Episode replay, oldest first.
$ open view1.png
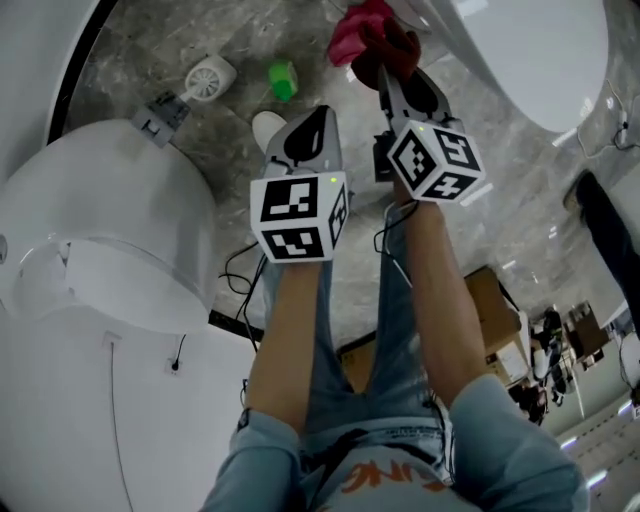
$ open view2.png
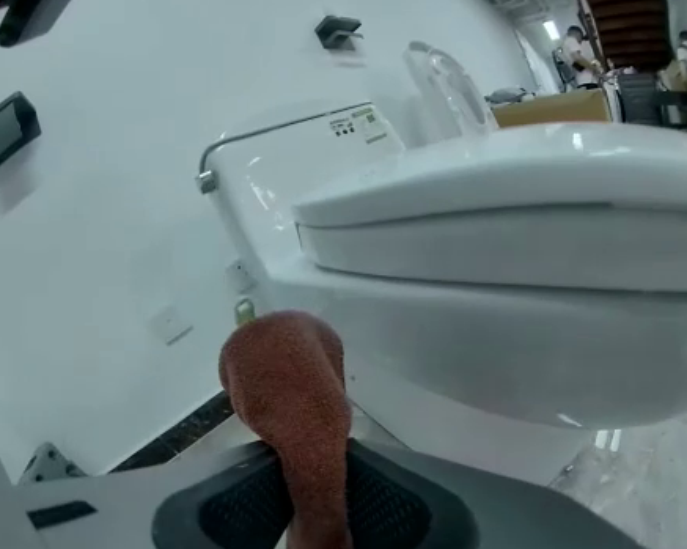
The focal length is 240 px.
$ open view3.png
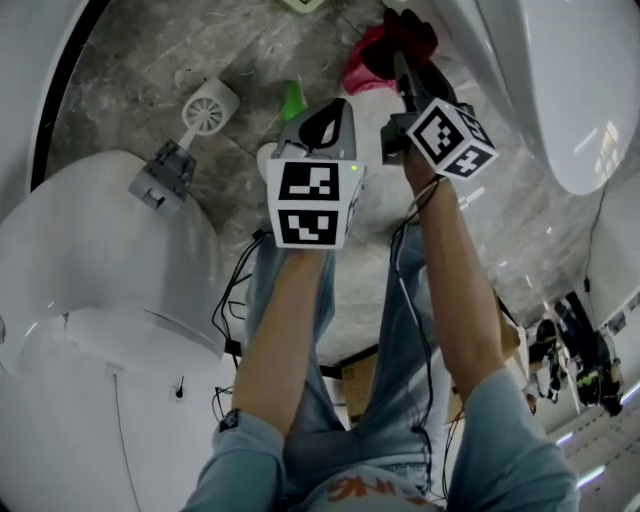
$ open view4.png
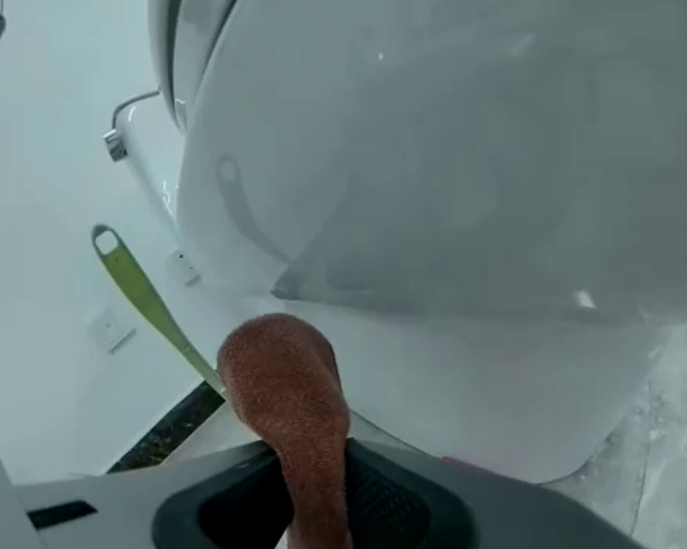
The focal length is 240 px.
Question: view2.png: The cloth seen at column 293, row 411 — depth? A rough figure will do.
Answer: approx. 8 cm

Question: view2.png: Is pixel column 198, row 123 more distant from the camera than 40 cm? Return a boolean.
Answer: true

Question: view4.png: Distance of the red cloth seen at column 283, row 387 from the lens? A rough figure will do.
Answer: approx. 8 cm

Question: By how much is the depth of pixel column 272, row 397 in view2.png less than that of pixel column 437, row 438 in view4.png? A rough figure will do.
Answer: 15 cm

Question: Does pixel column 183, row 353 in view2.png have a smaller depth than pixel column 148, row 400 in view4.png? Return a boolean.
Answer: false

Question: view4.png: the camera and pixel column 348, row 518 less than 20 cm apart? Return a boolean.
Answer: true

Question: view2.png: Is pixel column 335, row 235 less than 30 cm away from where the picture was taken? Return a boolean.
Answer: true

